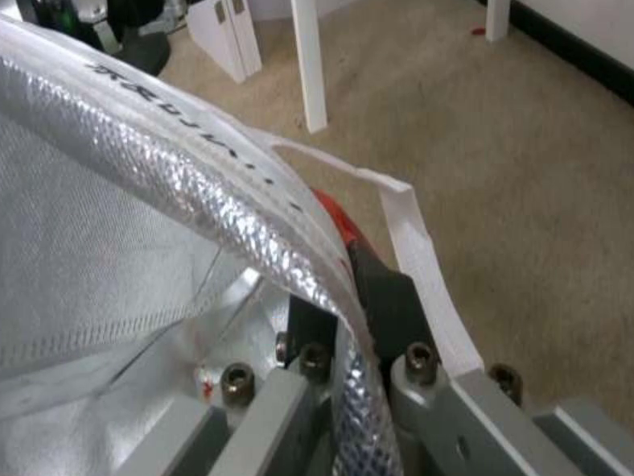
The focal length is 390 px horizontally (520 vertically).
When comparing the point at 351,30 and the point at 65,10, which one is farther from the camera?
the point at 351,30

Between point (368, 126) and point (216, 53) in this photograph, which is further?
point (216, 53)

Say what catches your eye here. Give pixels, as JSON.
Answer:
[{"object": "white strap handle", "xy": [415, 254]}]

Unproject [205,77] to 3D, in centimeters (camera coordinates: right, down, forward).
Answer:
(-35.4, -38.0, 123.6)

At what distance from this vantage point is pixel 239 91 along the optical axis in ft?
3.770

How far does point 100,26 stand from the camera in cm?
30.9

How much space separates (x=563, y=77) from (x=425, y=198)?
42.2 cm

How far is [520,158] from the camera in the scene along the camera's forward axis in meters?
0.797

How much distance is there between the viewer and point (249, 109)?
3.581 ft

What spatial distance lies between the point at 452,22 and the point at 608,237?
652 mm

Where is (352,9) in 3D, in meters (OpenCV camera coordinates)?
(0.115, -0.555, 1.275)

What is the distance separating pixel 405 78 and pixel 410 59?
7.1cm

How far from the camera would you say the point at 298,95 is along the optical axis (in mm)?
1079

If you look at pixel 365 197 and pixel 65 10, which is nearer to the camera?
pixel 65 10

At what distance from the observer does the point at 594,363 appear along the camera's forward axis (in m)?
0.556

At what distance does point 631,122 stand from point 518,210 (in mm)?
293

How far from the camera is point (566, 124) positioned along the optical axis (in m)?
0.818

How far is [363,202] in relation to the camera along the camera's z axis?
806mm
